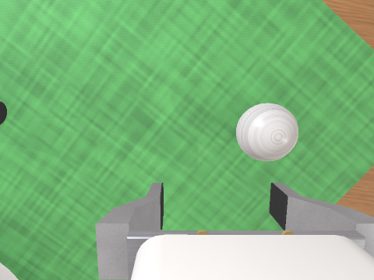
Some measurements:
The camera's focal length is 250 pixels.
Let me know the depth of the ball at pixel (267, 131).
The ball at pixel (267, 131) sits about 15.6 centimetres away.
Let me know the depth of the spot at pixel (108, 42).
The spot at pixel (108, 42) sits about 17.5 centimetres away.
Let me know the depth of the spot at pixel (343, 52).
The spot at pixel (343, 52) sits about 18.9 centimetres away.
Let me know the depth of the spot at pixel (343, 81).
The spot at pixel (343, 81) sits about 19.3 centimetres away.
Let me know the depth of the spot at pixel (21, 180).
The spot at pixel (21, 180) sits about 18.9 centimetres away.
